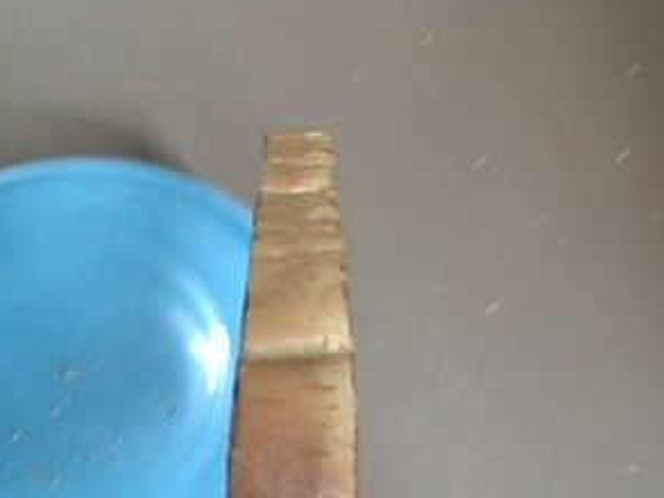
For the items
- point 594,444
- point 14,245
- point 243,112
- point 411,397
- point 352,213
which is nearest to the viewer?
point 14,245

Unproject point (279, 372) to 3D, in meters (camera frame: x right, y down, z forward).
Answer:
(-0.007, 0.017, 0.123)

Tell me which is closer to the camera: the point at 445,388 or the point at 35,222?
the point at 35,222

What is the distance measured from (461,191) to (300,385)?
0.971 ft

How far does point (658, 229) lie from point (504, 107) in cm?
13.7

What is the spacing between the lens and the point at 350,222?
0.381 metres

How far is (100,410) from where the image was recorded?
337 mm

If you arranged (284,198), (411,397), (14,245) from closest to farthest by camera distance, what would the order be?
1. (284,198)
2. (14,245)
3. (411,397)

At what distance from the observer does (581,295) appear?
465mm

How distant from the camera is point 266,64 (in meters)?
0.343

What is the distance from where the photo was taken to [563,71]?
415 millimetres

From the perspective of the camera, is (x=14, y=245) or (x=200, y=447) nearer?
(x=14, y=245)

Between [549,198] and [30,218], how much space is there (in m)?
0.248

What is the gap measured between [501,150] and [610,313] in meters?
0.132

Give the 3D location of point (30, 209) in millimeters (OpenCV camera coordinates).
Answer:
(-103, -13, 301)

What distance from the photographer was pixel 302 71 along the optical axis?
1.151ft

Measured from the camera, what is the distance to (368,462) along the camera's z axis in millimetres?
428

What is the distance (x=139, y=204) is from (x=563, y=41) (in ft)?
0.701

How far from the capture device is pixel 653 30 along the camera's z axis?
434mm

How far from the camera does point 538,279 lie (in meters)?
0.447

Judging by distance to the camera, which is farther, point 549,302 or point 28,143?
point 549,302

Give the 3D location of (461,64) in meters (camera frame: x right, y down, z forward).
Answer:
(0.056, -0.080, 0.386)

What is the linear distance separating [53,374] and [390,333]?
0.157m
